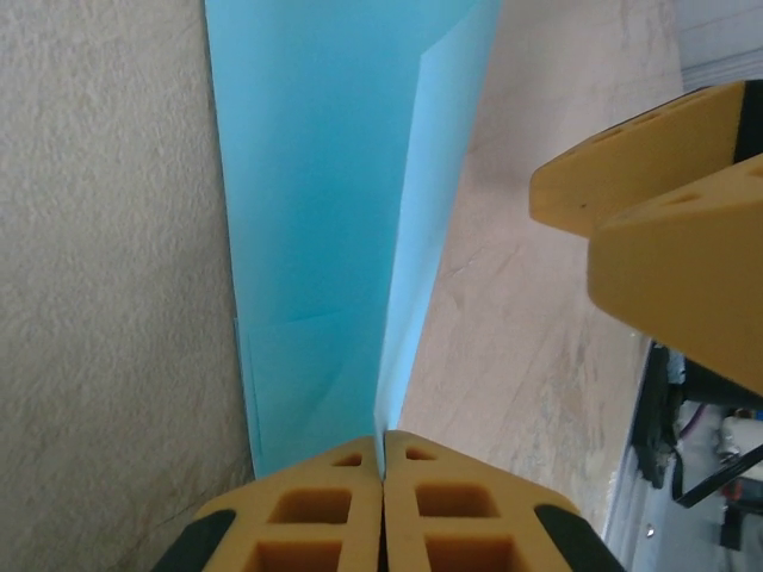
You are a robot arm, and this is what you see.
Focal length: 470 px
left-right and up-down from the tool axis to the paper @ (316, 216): left: 1 cm and up: 4 cm
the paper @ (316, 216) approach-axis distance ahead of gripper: 3 cm
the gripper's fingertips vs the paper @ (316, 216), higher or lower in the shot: lower
